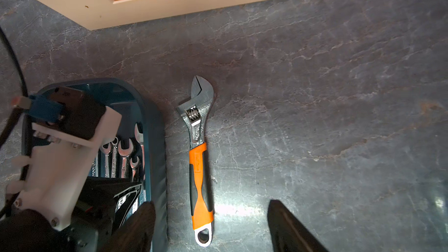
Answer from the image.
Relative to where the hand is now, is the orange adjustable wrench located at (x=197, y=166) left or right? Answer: left
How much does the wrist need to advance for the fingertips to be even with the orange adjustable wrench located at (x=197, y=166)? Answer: 3.9 in
